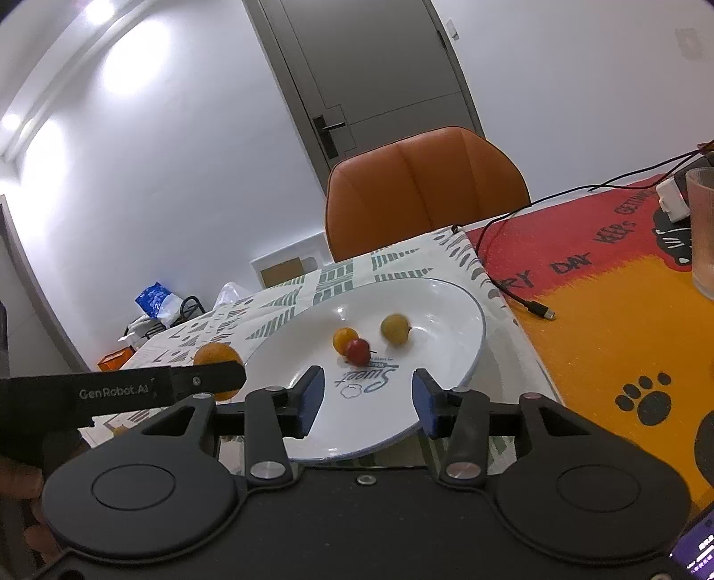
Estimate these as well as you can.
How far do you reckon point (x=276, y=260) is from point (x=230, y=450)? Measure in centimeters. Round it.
162

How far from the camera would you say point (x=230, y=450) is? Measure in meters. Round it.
0.24

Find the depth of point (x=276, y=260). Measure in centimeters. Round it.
178

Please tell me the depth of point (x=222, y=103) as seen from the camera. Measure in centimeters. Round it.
144

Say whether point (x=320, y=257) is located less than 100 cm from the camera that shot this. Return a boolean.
False

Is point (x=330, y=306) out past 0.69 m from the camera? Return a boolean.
False

